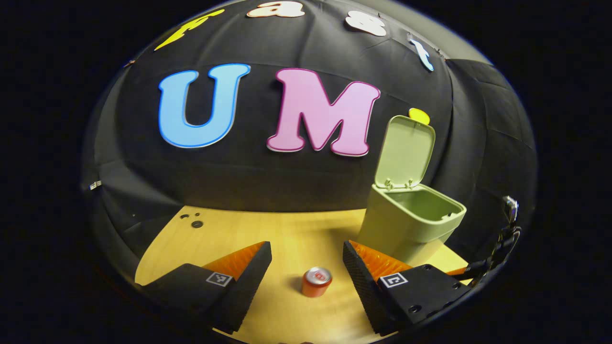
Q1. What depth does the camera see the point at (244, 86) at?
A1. Looks like 36.6 centimetres.

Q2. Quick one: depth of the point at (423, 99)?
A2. It's about 45.2 centimetres away.

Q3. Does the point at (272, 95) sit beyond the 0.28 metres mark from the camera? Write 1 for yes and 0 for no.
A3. 1

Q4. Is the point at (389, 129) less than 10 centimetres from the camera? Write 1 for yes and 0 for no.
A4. 0

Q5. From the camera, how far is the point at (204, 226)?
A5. Roughly 47.1 centimetres from the viewpoint.

